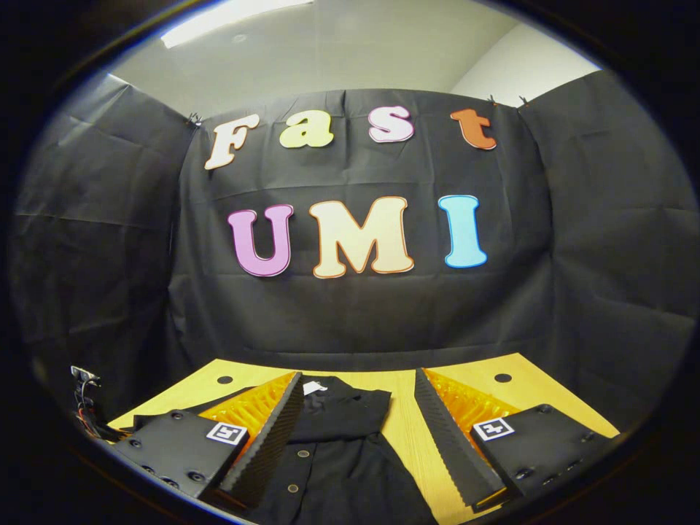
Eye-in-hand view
(1) What's the distance to pixel (532, 353) from the camera position? Measure in cm.
Solution: 79.0
(2) What's the distance to pixel (373, 415) from the camera position? Measure in cm.
Solution: 42.1
(3) What's the distance to pixel (183, 141) from the camera position? Measure in cm.
Solution: 83.0
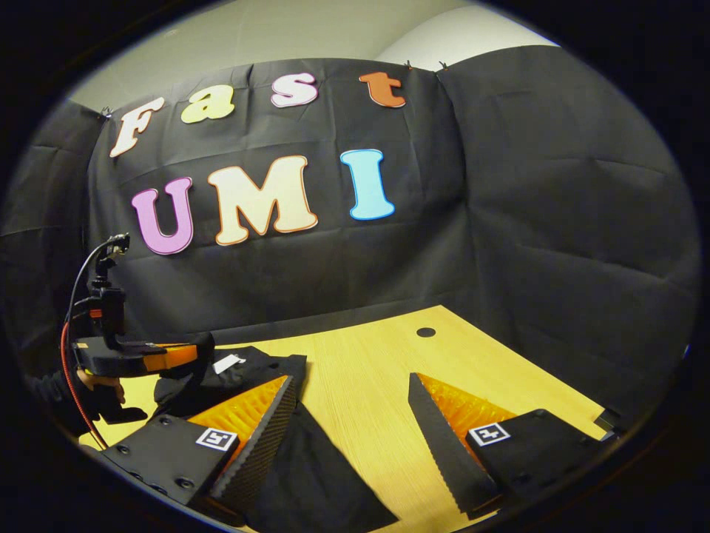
(4) What's the distance to pixel (240, 202) from the camera position? Measure in cm.
Solution: 74.4
(5) What's the distance to pixel (243, 275) from the camera position? Measure in cm.
Solution: 79.4
(6) What's the distance to pixel (268, 312) from the camera position? Measure in cm.
Solution: 84.3
